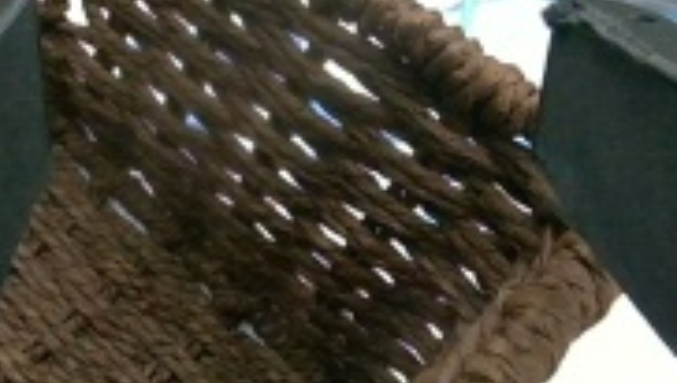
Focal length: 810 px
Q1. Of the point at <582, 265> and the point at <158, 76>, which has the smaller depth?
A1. Going with the point at <582, 265>.

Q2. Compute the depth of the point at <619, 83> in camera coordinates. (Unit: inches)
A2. The depth is 3.8 inches.

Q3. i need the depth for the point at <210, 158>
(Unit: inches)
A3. Looks like 7.5 inches.

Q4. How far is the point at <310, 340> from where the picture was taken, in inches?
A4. It's 8.3 inches away.

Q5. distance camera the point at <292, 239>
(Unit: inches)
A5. That's 7.4 inches.

